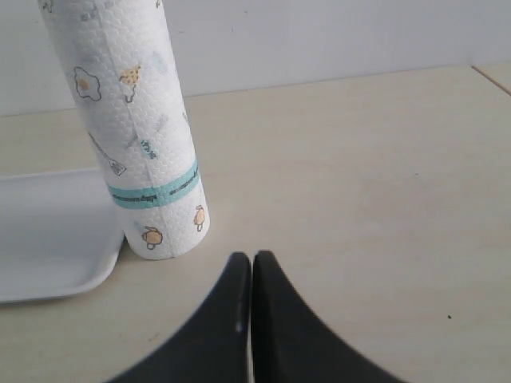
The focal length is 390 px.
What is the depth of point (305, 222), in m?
0.394
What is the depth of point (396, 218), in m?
0.386
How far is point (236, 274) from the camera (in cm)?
10.0
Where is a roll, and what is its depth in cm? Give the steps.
Pixel: (132, 128)
Edges: (88, 135), (182, 100)
Size in the image = √((182 − 88)² + (135 − 100)²) = 100 px
Actual size ≈ 7.8 cm
Depth = focal length × actual size / size in the image = 390 × 7.8 / 100 = 30.4 cm
